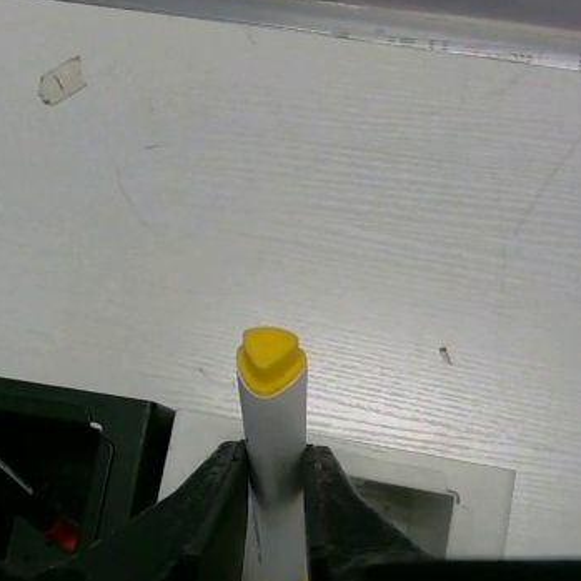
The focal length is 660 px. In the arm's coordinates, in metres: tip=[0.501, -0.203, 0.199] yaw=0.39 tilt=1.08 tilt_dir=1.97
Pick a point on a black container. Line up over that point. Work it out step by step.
Black container: at (87, 433)
Where the gripper would land: (275, 459)
Offset right in the picture ≈ -0.066 m
Offset up in the picture ≈ 0.014 m
Picture right, in the arm's axes = (cos(yaw), sin(yaw)) = (cos(0.39), sin(0.39)) = (0.925, 0.380)
Picture up, in the arm's axes = (-sin(yaw), cos(yaw)) = (-0.380, 0.925)
Move = offset right × picture right + offset up × picture up = -0.066 × (0.925, 0.380) + 0.014 × (-0.380, 0.925) = (-0.066, -0.012) m
New position = tip + move = (0.501, -0.203) + (-0.066, -0.012) = (0.435, -0.215) m
Length of the move = √((-0.066)² + (-0.012)²) = 0.067 m
Lined up to begin with (within 0.02 m)? 0.067 ≥ 0.02, so no
